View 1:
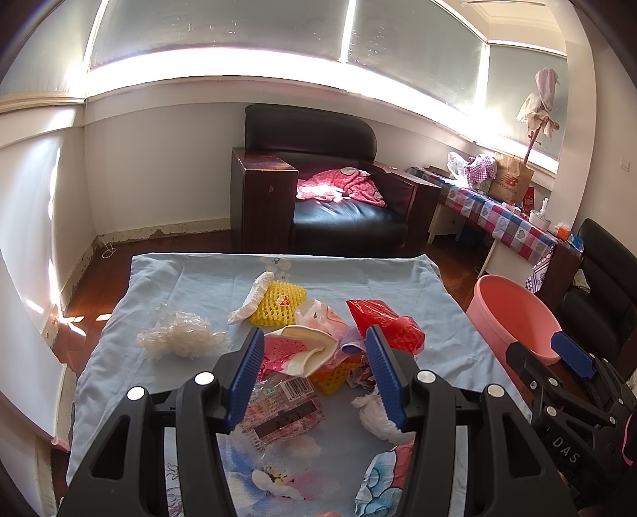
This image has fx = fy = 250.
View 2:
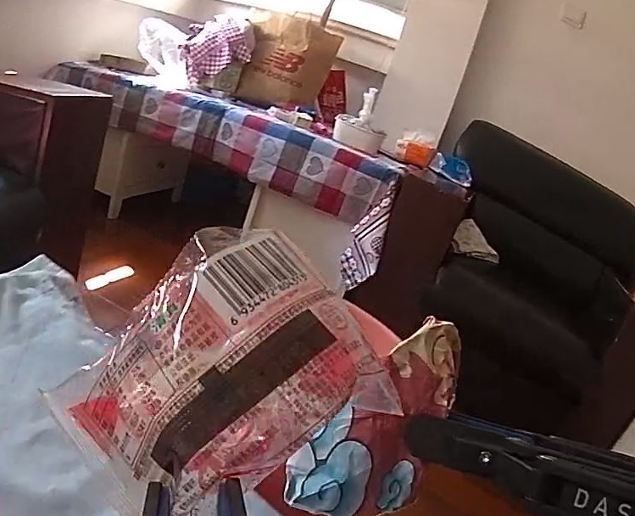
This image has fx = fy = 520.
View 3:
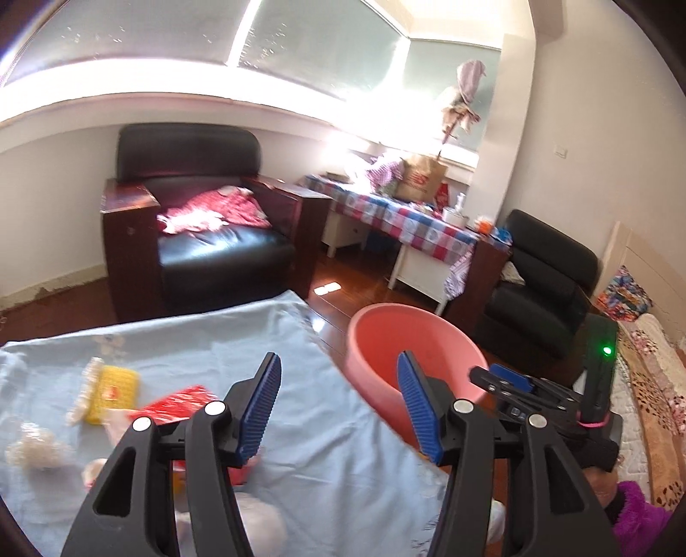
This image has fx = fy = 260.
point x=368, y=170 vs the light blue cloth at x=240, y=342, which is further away Point x=368, y=170
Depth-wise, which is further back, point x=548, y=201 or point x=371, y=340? Point x=548, y=201
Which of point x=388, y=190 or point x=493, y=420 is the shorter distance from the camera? Point x=493, y=420
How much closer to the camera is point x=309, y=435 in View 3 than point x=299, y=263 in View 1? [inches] 5.4in
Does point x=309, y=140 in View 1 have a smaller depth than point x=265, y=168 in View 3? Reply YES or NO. YES
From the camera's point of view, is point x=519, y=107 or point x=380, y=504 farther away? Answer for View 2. Point x=519, y=107
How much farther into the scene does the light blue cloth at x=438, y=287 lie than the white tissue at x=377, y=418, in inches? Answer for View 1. 8.5in
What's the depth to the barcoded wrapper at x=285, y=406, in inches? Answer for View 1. 6.6in
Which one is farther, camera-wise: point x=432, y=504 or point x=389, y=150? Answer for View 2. Point x=389, y=150
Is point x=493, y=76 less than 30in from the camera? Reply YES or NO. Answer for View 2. NO
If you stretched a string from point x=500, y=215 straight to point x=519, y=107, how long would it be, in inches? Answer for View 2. 20.2in
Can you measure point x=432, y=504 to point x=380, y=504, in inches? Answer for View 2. 37.6in
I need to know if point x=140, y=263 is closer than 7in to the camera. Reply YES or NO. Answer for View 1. NO
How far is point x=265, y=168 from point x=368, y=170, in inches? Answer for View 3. 28.0in
